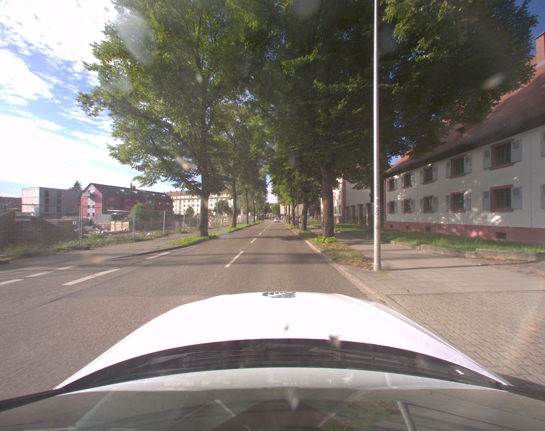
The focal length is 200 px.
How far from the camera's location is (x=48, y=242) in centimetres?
1189

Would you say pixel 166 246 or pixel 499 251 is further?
pixel 166 246

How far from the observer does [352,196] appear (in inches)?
1802

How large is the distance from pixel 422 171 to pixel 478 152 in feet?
19.1

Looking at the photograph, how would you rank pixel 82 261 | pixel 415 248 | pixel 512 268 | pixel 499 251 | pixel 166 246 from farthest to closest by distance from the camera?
pixel 166 246 → pixel 415 248 → pixel 82 261 → pixel 499 251 → pixel 512 268

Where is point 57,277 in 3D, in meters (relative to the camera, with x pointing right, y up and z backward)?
(-5.88, -1.67, -5.47)

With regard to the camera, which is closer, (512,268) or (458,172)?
(512,268)

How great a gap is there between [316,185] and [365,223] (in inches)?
763

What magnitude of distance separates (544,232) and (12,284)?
2242 cm

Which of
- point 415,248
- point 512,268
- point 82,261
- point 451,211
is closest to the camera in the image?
point 512,268

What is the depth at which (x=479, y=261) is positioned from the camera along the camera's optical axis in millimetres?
6469

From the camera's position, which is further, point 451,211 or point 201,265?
point 451,211

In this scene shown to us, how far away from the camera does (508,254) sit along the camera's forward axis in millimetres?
6352

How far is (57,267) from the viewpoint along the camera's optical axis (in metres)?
6.53

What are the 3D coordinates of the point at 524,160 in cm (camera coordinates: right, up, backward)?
(1512, 324, -1244)

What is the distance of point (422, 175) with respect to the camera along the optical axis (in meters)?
21.1

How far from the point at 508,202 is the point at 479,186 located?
209cm

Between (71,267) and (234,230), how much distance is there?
1900cm

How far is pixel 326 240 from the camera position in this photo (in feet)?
34.1

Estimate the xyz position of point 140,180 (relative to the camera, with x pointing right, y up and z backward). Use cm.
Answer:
(-1081, 262, -1621)

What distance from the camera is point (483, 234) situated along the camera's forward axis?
14.8 metres

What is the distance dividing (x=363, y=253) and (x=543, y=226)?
12024mm

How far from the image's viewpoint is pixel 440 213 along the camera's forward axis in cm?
1882
